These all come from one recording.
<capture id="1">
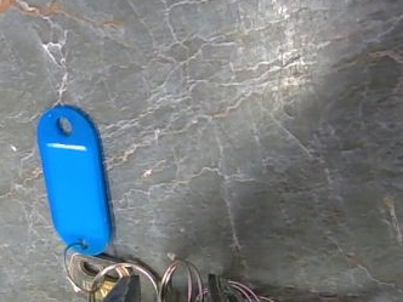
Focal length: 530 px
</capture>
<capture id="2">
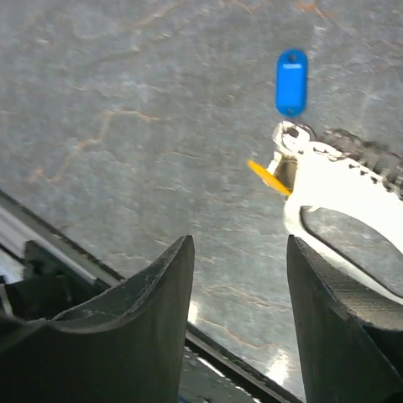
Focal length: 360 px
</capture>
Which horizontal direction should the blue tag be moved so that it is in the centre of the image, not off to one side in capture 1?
Right.
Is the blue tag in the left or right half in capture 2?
Right.
